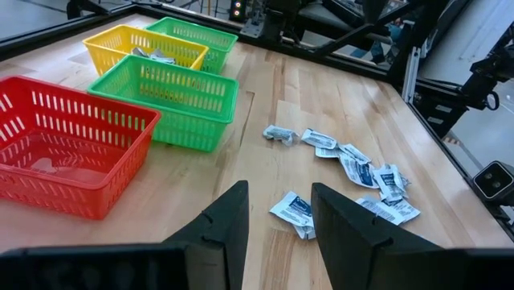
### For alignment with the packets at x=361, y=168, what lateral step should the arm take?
0.133m right

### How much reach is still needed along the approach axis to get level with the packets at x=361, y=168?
0.236m

